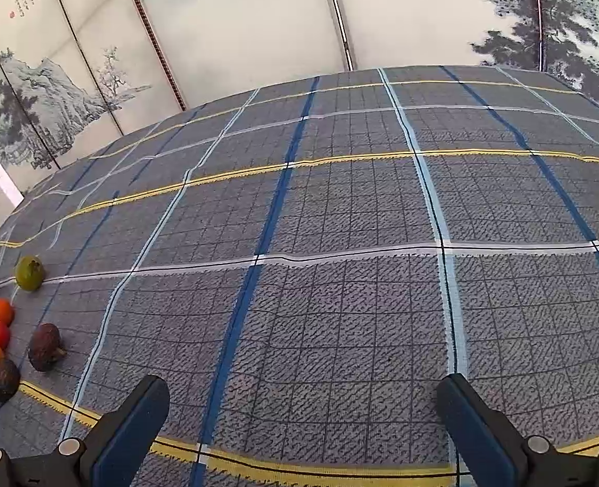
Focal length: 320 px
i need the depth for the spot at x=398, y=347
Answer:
approximately 0.124m
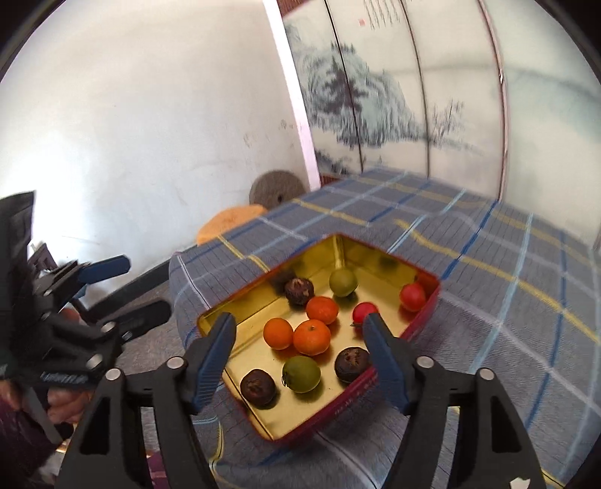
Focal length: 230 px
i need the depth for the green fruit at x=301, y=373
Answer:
approximately 0.193m
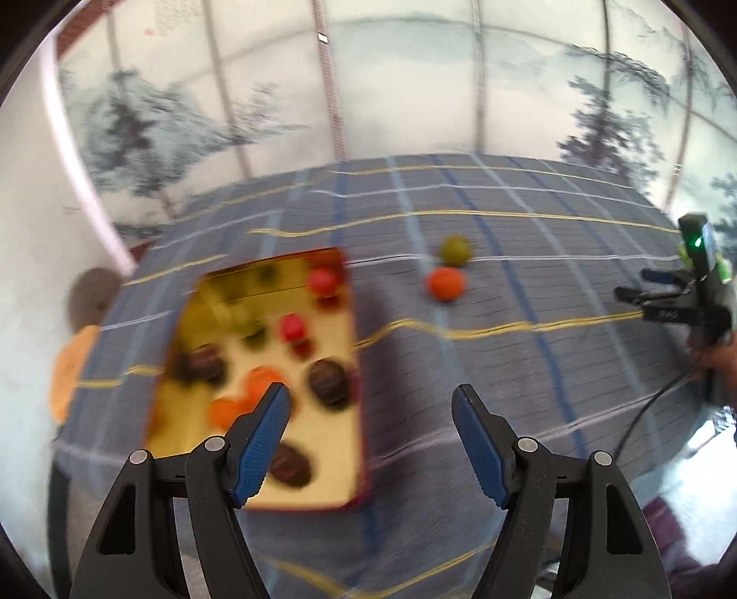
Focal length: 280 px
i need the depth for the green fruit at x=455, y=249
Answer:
approximately 0.299m
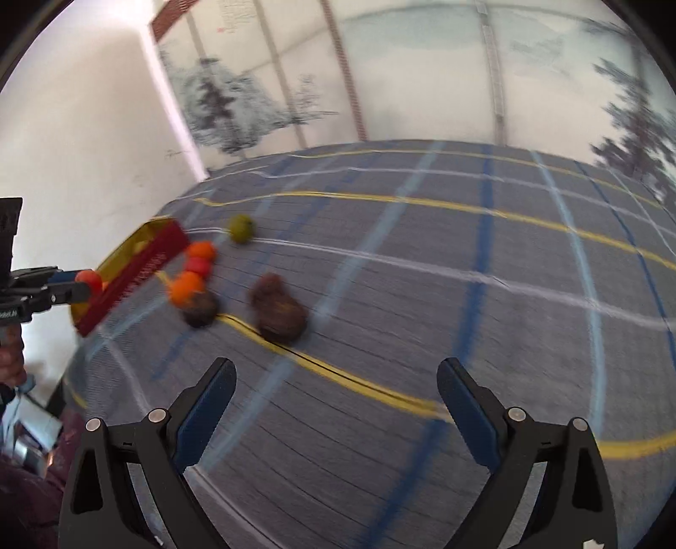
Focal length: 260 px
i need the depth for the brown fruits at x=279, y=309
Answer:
approximately 0.174m
